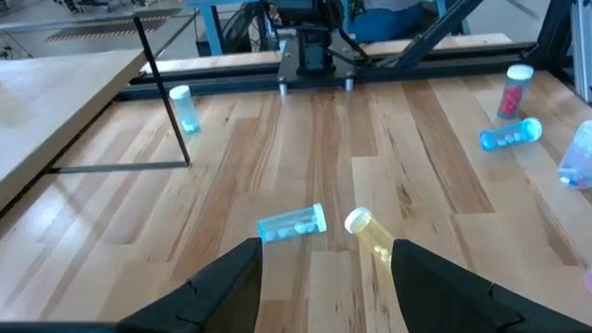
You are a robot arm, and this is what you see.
Operator: Which way should the wrist shift in the image, left or right, to go from hovering above the yellow bottle @ [362, 225] to hovering above the light blue bottle @ [525, 132]?
(A) left
(B) right
Robot: (B)
Operator: Relative to the light blue bottle @ [525, 132], is a leftward gripper move in the camera view a move away from or toward it?
(A) toward
(B) away from
Robot: (B)
Operator: If the photo were rotated 90 degrees clockwise, which would be further left: the light blue bottle @ [525, 132] or the yellow bottle @ [362, 225]?
(A) the yellow bottle
(B) the light blue bottle
Robot: (A)
Operator: If a level laser beam moves downward across the image from its top, which of the light blue bottle @ [525, 132] or the yellow bottle @ [362, 225] does it cross first?
(A) the light blue bottle
(B) the yellow bottle
Robot: (A)
